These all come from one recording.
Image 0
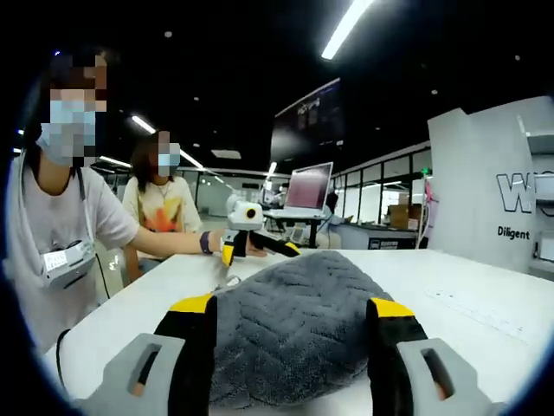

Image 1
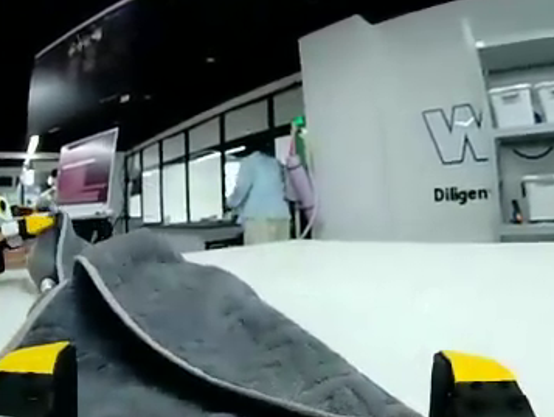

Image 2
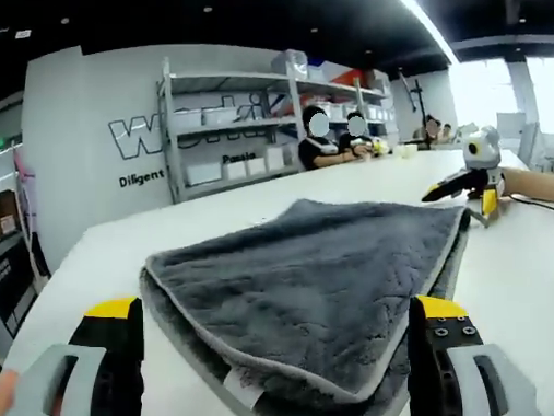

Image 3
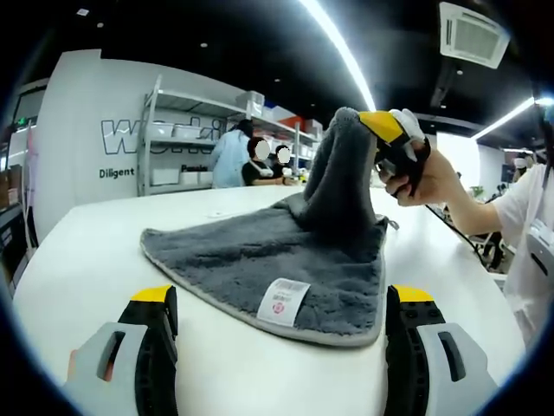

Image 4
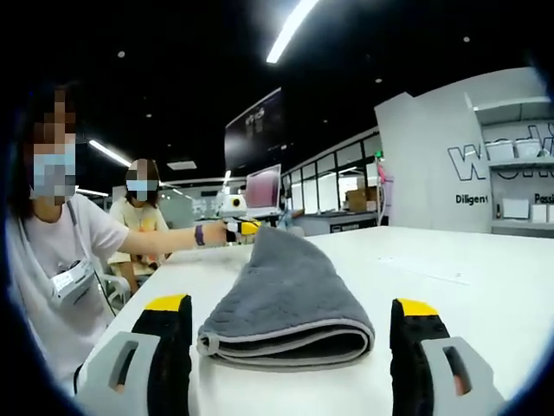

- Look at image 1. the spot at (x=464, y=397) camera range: 3 in
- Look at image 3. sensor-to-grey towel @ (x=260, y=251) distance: 8 in
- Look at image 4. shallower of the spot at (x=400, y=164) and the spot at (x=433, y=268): the spot at (x=433, y=268)
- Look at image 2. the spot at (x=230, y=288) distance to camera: 8 in
